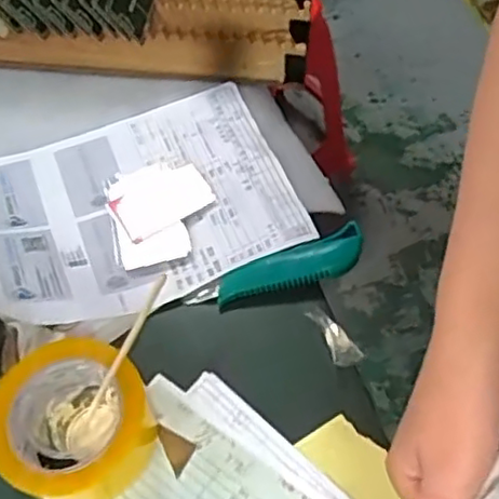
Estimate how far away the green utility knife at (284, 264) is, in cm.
57.8
